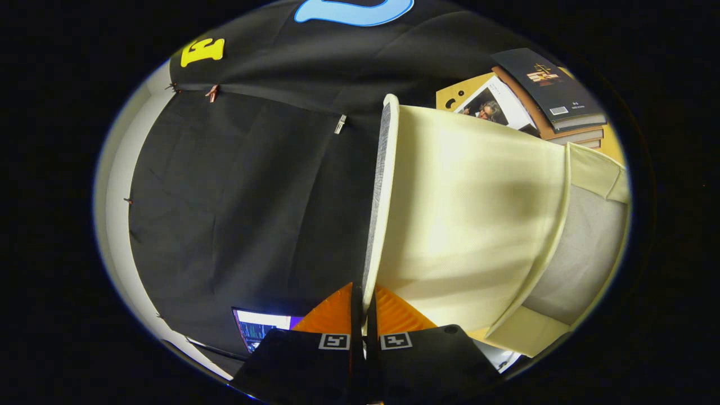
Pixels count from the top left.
Give me the direct distance from the portrait at pixel (495, 107) to the lit screen at pixel (259, 326). Use millimeters. Answer in a sentence. The straight-line distance between the portrait at pixel (495, 107) and the lit screen at pixel (259, 326) is 1097 mm.
How far from the camera would you say the lit screen at pixel (259, 326) is (millimeters)? Answer in a sentence. The camera depth at the lit screen at pixel (259, 326) is 523 mm.
What depth would a depth sensor at the camera report for the portrait at pixel (495, 107) (millimeters)? Answer in a sentence. The camera sees the portrait at pixel (495, 107) at a depth of 235 mm.
Work out how far pixel (278, 239) is from the camera's viewpoint. Use millimeters. Answer in a sentence. From where the picture was taken, pixel (278, 239) is about 701 mm away.
Tell me the distance from the viewpoint to pixel (450, 82). Use millimeters. Tell me briefly. Pixel (450, 82) is at a depth of 464 mm.
